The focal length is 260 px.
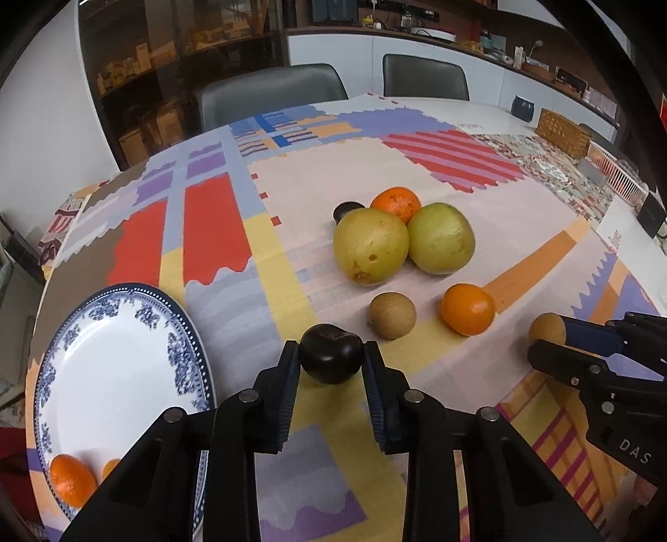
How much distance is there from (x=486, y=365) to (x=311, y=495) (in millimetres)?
125

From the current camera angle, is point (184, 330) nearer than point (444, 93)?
Yes

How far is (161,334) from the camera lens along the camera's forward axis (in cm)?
14.3

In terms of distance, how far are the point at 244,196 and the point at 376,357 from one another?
8.63 inches

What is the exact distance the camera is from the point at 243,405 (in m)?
0.071

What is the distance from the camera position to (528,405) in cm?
11.2

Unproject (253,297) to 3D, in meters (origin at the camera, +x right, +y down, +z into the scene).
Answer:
(-0.053, 0.009, 0.171)

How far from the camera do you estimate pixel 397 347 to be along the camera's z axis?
145 millimetres

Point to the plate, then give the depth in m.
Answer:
(121, 367), 0.132 m

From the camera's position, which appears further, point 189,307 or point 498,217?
point 498,217

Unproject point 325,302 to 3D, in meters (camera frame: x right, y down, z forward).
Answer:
(-0.003, 0.012, 0.166)

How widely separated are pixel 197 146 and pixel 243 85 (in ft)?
0.716

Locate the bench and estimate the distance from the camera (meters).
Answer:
[292,267], 0.185 meters

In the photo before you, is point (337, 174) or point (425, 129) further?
point (425, 129)

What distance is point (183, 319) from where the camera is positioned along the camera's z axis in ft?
0.475

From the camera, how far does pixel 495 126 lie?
45.3 centimetres

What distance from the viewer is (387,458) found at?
106 millimetres

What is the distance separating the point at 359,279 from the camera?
0.154 meters

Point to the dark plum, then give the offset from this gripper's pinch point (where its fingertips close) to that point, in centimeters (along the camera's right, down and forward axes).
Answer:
(332, 359), offset (0.1, -0.3, -2.4)

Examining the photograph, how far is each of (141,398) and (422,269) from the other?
0.678 ft
